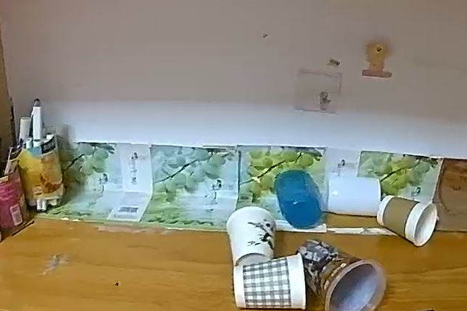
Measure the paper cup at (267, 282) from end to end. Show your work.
Actual size ≈ 8.9 cm
Edges: (233, 282), (305, 282)
Size in the image = 305 - 233 = 72 px
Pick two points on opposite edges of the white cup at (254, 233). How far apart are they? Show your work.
Actual size ≈ 6.6 cm
Edges: (229, 238), (274, 230)
Size in the image = √((274 - 229)² + (238 - 230)²) = 46 px
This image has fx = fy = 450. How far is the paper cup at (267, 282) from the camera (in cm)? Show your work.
Depth = focal length · actual size / size in the image = 450 · 8.9 / 72 = 55.6 cm
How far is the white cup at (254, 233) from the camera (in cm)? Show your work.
Depth = focal length · actual size / size in the image = 450 · 6.6 / 46 = 64.6 cm
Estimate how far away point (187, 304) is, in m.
0.58
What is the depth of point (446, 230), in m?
0.72
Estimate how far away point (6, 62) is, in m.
0.76
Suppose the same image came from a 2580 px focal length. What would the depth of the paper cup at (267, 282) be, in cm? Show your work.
Depth = focal length · actual size / size in the image = 2580 · 8.9 / 72 = 318.9 cm
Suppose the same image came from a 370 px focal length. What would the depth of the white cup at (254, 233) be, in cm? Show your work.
Depth = focal length · actual size / size in the image = 370 · 6.6 / 46 = 53.1 cm
